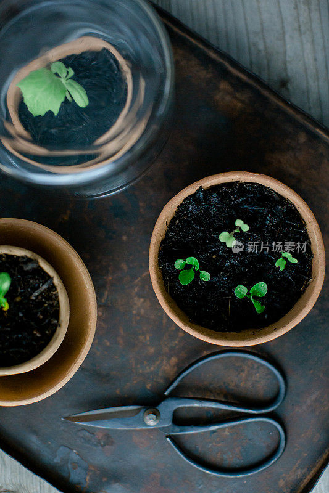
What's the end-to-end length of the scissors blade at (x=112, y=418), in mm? 65 mm.
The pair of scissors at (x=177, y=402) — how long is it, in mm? 175 mm.
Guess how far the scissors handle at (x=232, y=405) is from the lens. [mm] 526 mm.
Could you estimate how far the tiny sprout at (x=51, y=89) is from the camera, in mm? 447 mm.
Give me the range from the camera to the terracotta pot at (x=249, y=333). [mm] 481 mm.
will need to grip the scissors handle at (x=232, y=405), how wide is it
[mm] 49 mm.
